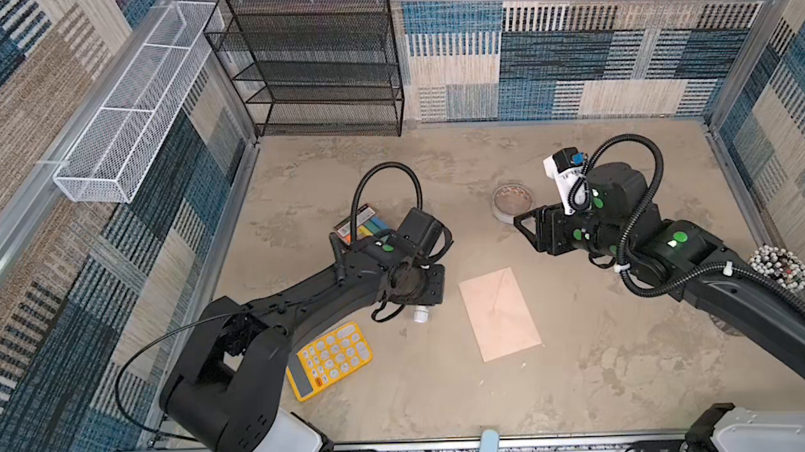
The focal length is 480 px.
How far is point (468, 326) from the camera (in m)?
0.90
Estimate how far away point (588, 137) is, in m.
1.21
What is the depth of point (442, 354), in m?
0.87
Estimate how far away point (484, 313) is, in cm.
91.3
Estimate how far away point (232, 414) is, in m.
0.43
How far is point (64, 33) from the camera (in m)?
0.69
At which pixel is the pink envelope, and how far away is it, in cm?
(501, 319), 90.1 cm
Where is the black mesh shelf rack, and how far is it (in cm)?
(309, 62), 111.3 cm
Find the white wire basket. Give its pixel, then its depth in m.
(105, 164), 0.711 m
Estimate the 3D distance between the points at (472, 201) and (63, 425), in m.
0.77
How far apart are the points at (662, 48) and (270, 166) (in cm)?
95.5
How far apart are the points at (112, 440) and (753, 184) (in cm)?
133.7
